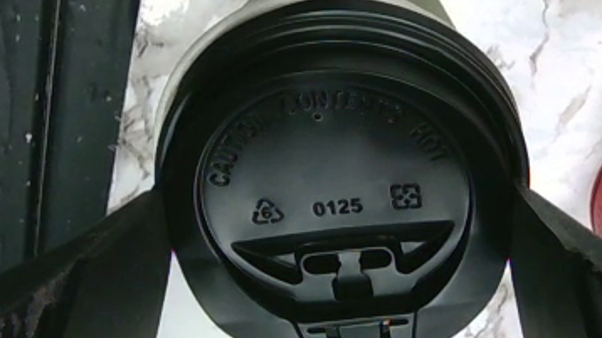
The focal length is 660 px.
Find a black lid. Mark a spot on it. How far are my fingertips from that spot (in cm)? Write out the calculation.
Where the fingertips would meet: pixel (340, 203), depth: about 14.9 cm
Black lid: pixel (342, 153), depth: about 14.1 cm
Ahead = object depth - fingertip depth = 14.1 - 14.9 = -0.8 cm
Right of the fingertips: about 0.1 cm
Down from the fingertips: about -1.2 cm
Distance = sqrt(ahead^2 + right^2 + down^2) = sqrt((-0.8)^2 + 0.1^2 + (-1.2)^2) = 1.4 cm
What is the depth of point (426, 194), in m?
0.145
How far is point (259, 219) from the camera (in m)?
0.147
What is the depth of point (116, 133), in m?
0.293
